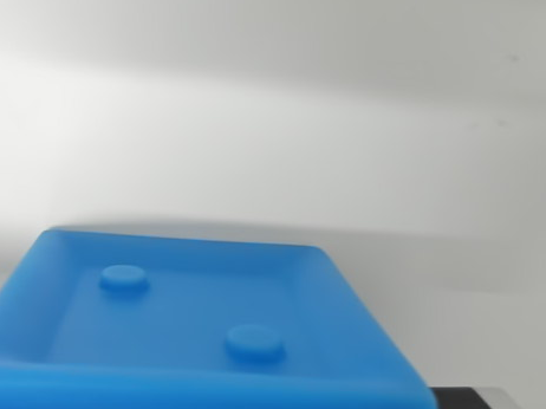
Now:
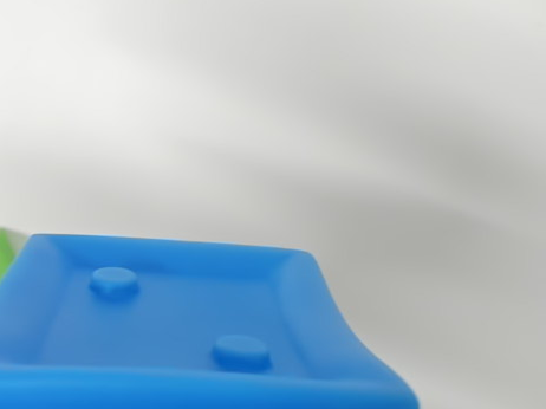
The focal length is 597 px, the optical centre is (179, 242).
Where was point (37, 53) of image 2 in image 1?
out of view
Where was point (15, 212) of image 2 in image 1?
out of view
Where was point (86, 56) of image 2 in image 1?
out of view
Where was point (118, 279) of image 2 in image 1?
moved
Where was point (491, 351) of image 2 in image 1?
out of view
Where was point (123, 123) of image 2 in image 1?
out of view
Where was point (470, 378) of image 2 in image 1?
out of view
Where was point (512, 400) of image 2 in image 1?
out of view
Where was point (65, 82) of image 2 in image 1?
out of view
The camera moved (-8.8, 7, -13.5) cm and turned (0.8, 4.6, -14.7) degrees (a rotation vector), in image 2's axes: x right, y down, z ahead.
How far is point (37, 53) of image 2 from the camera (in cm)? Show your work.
Same point in image 1: out of view, so can't triangulate
Depth by eye ~ 24.4 cm
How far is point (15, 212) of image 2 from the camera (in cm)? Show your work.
Same point in image 1: out of view, so can't triangulate
Depth by eye ~ 26.2 cm
